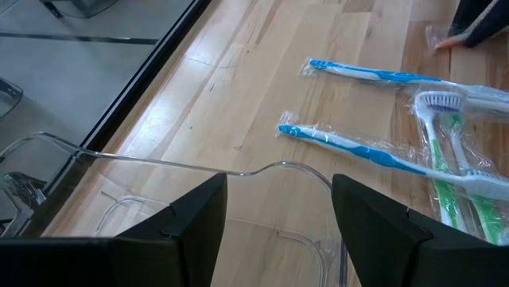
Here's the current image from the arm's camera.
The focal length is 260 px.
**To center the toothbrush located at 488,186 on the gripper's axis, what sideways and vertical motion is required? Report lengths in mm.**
right 140 mm, down 25 mm

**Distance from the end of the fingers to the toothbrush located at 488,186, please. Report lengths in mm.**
~151 mm

